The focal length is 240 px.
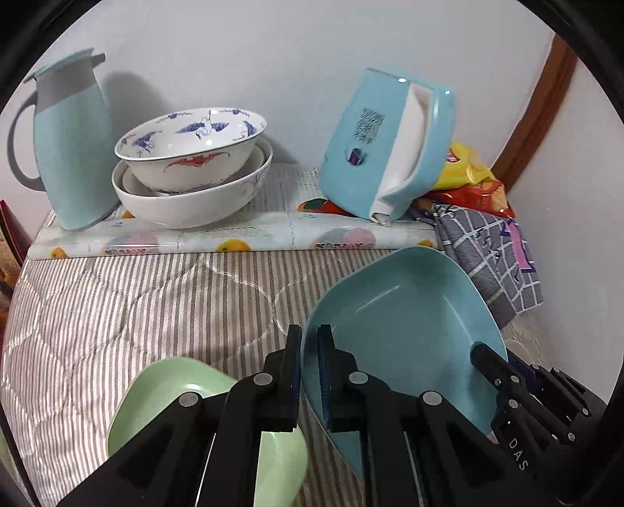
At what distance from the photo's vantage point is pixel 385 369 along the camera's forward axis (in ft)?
0.443

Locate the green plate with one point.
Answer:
[172, 394]

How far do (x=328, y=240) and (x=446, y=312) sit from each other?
15.2 cm

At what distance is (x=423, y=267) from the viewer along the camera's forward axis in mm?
154

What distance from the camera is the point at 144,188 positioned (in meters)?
0.203

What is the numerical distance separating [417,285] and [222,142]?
30.1cm

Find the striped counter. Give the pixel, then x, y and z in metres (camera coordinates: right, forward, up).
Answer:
(137, 304), at (-0.172, 0.195, -0.034)

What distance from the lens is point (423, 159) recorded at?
0.191m

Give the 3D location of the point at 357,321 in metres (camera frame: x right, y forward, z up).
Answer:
(0.030, 0.141, -0.031)

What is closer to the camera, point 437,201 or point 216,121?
point 216,121

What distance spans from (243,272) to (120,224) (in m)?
0.180

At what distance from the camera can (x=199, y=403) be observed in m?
0.062

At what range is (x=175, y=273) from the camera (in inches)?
8.85

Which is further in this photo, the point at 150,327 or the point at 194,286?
the point at 194,286

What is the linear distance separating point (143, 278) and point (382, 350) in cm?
23.8

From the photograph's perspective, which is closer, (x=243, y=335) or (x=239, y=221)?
(x=243, y=335)

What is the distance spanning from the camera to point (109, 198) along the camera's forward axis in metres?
0.234

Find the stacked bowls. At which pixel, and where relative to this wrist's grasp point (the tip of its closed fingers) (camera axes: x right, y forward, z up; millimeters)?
[191,176], offset (-107, 60, 123)

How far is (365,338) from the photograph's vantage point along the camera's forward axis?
0.139 meters

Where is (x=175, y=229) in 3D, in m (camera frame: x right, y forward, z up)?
(-0.147, 0.234, 0.047)
